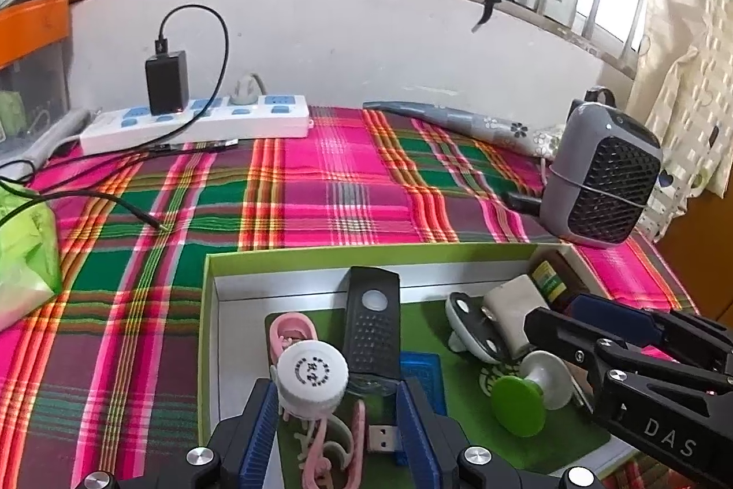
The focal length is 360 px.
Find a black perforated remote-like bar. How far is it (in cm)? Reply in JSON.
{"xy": [371, 319], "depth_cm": 16.5}
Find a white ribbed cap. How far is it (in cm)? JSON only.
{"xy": [312, 374], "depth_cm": 12.8}
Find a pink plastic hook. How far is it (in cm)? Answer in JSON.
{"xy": [310, 475], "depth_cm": 11.9}
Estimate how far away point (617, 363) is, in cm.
9.7
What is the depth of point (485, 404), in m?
0.165
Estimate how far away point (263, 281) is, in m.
0.184
